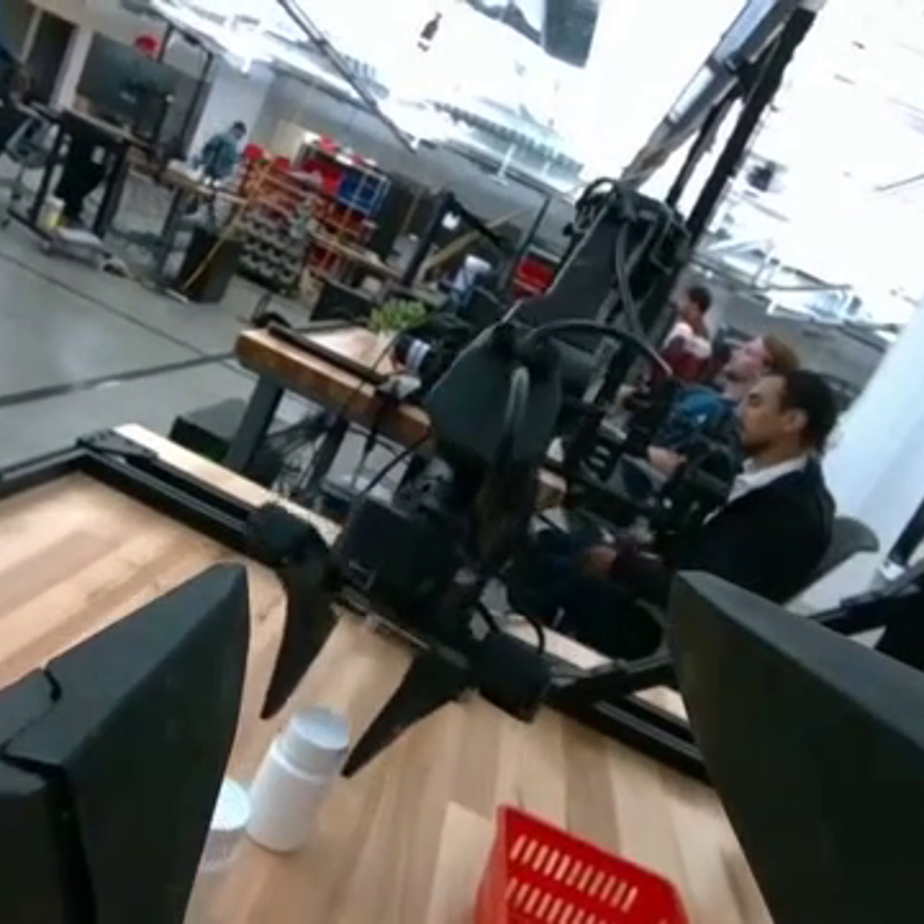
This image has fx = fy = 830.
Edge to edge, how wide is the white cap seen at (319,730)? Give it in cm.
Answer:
4 cm
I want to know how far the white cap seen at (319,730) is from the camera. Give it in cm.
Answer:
44 cm
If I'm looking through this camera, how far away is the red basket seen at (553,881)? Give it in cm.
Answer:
46 cm
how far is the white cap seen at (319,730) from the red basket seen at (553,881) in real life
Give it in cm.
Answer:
16 cm
